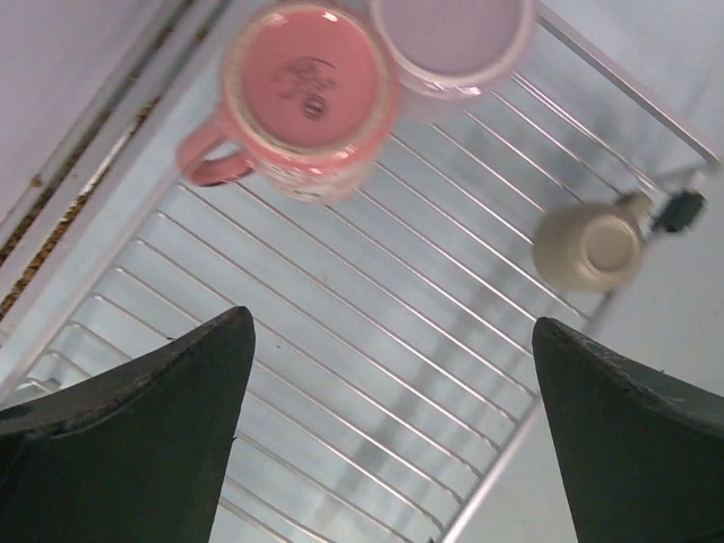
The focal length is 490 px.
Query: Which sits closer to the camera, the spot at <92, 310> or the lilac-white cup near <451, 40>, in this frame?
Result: The lilac-white cup near <451, 40> is nearer the lens.
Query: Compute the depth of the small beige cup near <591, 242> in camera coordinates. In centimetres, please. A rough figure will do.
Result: Somewhere near 30 centimetres.
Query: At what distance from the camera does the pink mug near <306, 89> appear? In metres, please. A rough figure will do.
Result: I'd estimate 0.23 metres.
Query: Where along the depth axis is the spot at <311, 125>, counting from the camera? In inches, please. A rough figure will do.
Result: Approximately 9 inches.
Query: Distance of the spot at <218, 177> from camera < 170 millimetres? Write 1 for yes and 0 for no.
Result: 0
